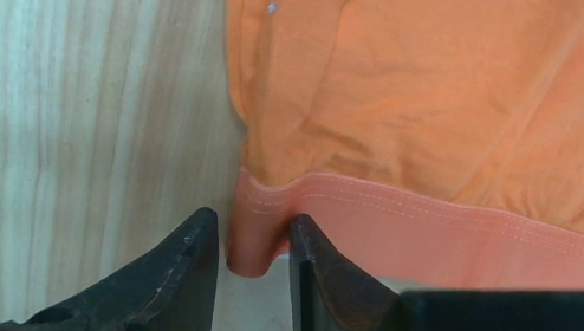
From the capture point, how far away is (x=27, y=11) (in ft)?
0.393

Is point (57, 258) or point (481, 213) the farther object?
point (481, 213)

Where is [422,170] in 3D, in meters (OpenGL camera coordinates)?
(0.041, -0.002, -0.163)

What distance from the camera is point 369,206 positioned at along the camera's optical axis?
0.162 m

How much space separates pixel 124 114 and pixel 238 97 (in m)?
0.031

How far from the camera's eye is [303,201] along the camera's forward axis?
0.154 metres

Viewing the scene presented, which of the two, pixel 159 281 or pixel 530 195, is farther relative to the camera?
pixel 530 195

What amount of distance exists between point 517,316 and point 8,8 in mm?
128

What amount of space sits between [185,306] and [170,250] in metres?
0.014

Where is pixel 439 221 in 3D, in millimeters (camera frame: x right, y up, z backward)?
(49, -19, -172)

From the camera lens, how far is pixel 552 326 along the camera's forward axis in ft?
0.111

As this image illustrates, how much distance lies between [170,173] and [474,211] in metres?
0.102

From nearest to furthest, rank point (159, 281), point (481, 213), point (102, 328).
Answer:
1. point (102, 328)
2. point (159, 281)
3. point (481, 213)

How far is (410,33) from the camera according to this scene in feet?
0.479

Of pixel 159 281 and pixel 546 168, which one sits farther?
pixel 546 168

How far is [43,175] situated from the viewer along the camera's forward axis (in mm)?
133

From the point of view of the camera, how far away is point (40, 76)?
12.5 cm

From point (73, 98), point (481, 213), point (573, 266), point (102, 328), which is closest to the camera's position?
point (102, 328)

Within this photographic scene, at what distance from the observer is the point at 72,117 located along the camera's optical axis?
0.131 metres

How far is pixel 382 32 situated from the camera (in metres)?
0.143

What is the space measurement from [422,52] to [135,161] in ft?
0.289

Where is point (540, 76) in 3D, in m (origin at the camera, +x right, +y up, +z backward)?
(0.080, 0.029, -0.165)

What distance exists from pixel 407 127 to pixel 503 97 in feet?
0.111
